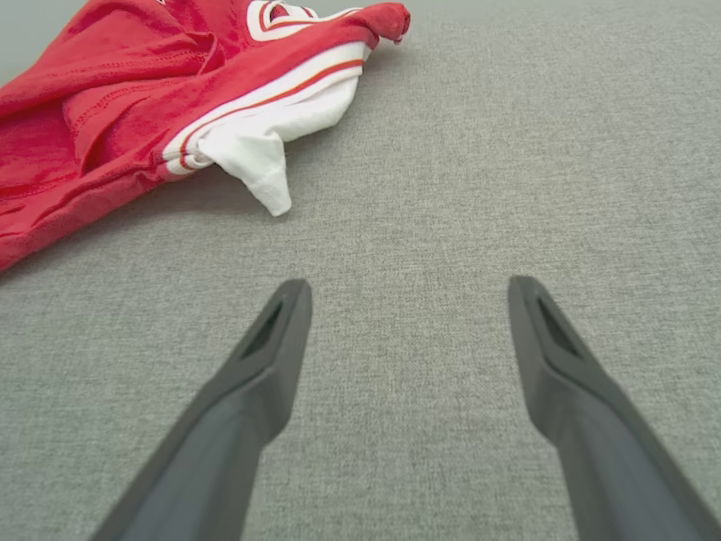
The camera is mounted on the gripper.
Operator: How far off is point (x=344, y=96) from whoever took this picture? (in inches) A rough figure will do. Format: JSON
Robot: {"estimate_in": 10}
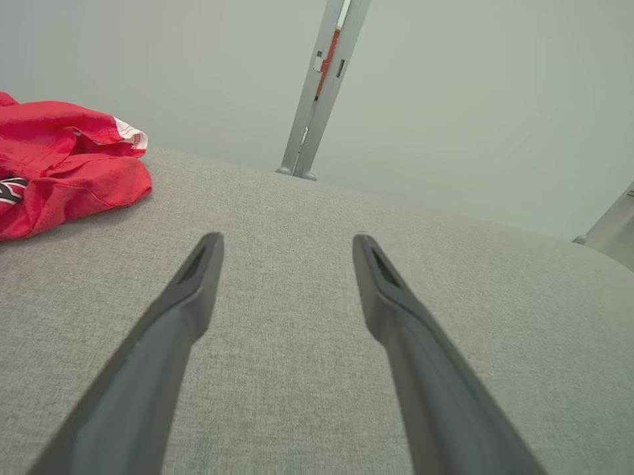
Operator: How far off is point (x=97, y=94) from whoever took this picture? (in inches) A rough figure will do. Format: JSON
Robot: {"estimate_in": 24}
